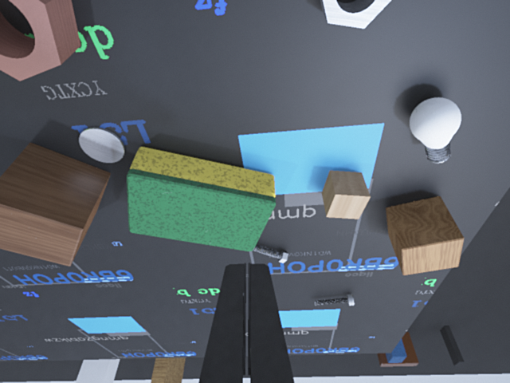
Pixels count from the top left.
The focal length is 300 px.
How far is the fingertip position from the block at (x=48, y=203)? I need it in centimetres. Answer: 11.8cm
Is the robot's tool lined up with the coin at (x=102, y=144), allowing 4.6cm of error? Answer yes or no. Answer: No
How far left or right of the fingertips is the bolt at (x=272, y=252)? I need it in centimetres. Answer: Right 1.9cm
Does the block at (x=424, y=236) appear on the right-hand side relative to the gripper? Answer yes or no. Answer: Yes
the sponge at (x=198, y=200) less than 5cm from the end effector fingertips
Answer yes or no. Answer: No
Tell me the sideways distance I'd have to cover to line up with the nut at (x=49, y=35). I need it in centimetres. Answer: Left 7.5cm
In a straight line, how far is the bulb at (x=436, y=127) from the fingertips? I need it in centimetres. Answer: 11.1cm
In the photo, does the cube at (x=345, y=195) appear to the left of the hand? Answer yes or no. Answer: No
